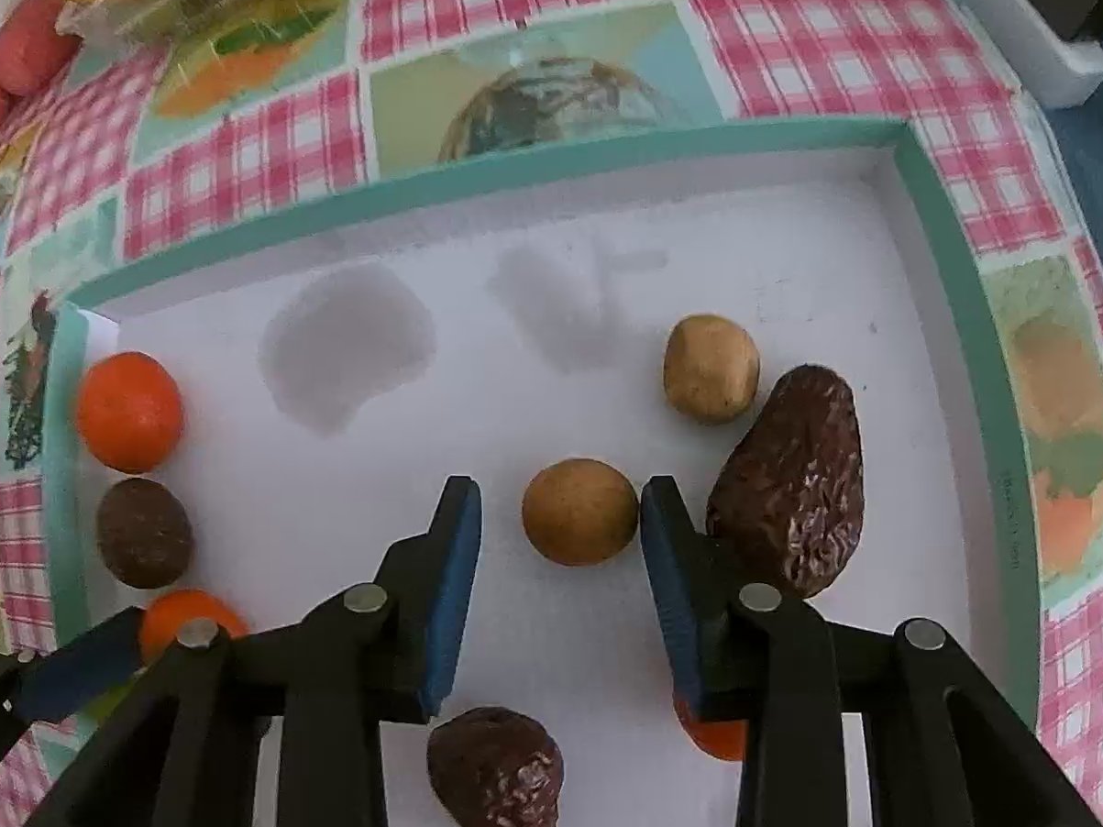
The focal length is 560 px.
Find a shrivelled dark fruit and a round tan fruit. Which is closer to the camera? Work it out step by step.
Shrivelled dark fruit: at (500, 788), depth ≈ 9.6 cm
Round tan fruit: at (578, 512), depth ≈ 11.9 cm
Compare the depths: 9.6 < 11.9
Closer to the camera: shrivelled dark fruit
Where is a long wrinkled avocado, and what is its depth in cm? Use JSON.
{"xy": [791, 476], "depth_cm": 11.0}
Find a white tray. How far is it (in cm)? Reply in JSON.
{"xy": [938, 270], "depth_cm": 13.0}
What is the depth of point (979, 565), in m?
0.117
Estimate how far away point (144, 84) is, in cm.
21.1
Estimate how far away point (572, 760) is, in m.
0.121
